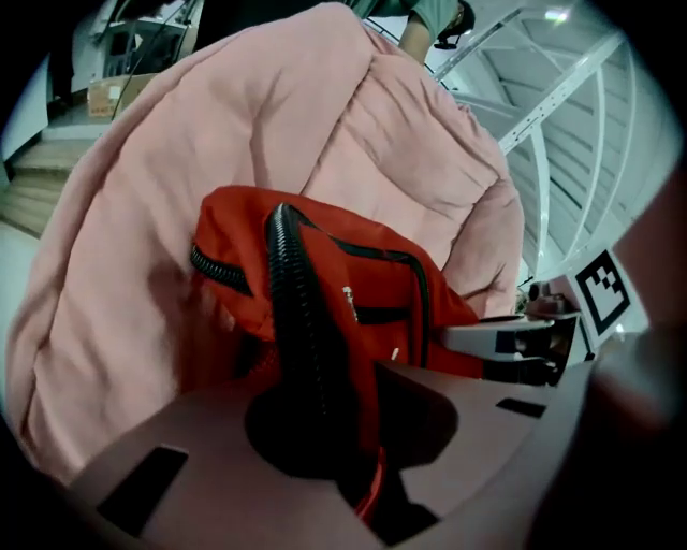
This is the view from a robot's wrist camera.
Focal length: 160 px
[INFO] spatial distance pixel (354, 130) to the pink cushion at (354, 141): 1.7 cm
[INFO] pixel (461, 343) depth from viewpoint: 12.1 cm
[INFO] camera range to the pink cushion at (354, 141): 21.0 cm
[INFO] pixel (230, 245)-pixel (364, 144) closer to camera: pixel (230, 245)
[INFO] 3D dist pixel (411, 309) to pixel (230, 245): 18.1 cm
